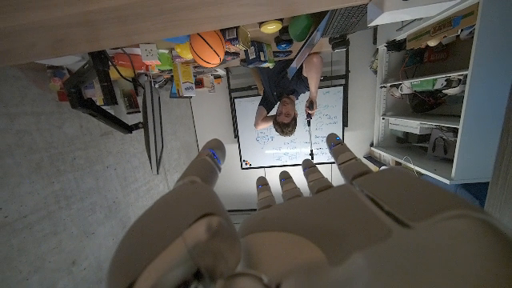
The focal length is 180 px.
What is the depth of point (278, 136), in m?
2.006
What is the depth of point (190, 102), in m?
2.297
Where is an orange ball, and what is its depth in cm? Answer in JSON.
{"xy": [206, 49], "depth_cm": 53.7}
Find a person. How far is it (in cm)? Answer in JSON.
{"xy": [284, 100], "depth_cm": 141.6}
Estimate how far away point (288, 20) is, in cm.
58.8
